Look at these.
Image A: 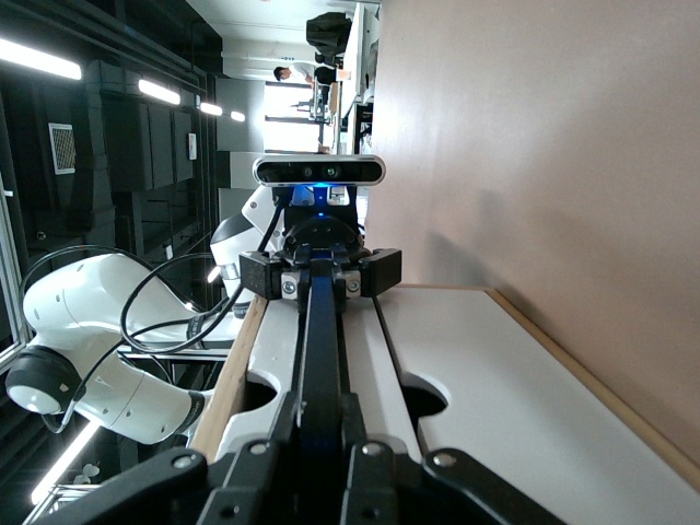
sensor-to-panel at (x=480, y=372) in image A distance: 9 inches
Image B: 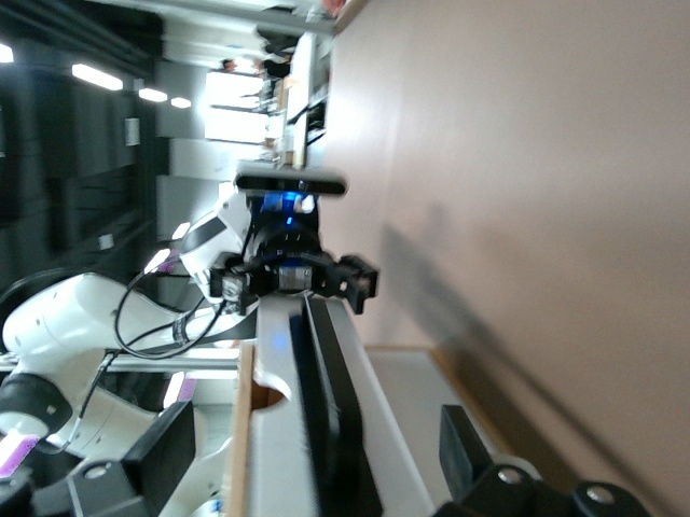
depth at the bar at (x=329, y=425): 7 inches
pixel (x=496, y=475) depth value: 4 inches
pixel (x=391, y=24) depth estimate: 27 inches
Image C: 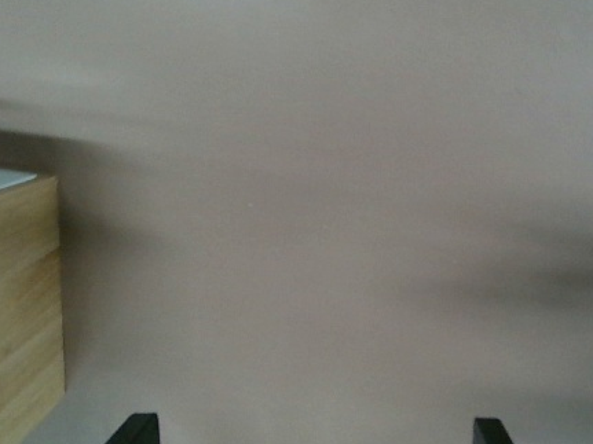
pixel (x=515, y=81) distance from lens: 18 inches
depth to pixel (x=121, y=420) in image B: 26 inches
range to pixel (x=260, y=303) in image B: 15 inches
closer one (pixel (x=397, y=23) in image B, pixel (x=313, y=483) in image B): pixel (x=313, y=483) in image B
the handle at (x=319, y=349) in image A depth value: 7 inches
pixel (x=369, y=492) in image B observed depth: 7 inches
